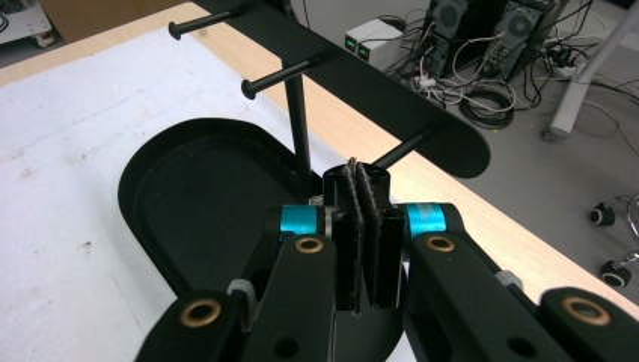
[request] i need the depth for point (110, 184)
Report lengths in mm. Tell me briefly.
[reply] Its depth is about 334 mm.
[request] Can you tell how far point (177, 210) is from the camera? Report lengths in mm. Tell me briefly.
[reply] Point (177, 210) sits about 314 mm away.
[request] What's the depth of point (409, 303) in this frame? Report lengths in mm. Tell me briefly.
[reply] It's roughly 75 mm from the lens.
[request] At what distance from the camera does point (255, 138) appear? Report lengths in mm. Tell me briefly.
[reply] Roughly 359 mm from the viewpoint.
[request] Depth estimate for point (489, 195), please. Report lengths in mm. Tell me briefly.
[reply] About 1192 mm.
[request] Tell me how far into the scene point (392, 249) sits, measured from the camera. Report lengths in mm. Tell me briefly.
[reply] That's 80 mm.
